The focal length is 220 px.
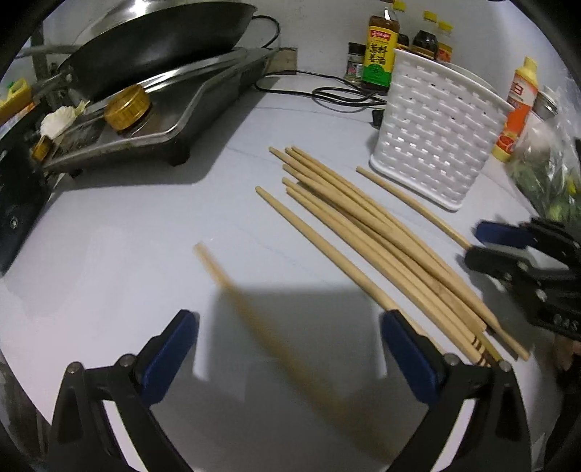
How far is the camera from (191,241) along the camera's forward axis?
0.146 metres

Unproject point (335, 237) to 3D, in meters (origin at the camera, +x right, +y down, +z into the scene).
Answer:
(0.032, -0.006, 0.147)

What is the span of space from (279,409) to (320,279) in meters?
0.077

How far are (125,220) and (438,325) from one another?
25.3cm

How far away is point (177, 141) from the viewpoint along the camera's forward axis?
0.539 ft

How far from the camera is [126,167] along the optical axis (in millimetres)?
209

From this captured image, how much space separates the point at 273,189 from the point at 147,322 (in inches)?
5.26

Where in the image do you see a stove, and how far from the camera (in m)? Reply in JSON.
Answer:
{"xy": [153, 120], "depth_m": 0.125}

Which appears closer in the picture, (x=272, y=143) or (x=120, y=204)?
(x=120, y=204)

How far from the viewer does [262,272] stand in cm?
13.3

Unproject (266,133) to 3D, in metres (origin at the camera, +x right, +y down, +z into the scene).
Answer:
(-0.024, -0.130, 0.230)

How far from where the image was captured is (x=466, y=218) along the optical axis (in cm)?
16.1

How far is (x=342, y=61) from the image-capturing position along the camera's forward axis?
39.3 centimetres

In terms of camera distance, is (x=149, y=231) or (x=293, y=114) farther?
(x=293, y=114)

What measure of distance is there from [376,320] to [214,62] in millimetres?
307

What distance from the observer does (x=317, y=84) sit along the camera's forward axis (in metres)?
0.376

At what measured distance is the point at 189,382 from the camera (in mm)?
95

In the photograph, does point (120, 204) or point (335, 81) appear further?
point (335, 81)

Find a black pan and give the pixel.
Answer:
[156, 47]

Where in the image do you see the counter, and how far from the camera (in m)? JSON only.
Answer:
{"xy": [109, 225], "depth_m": 0.157}

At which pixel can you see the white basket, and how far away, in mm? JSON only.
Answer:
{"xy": [436, 138], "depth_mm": 124}
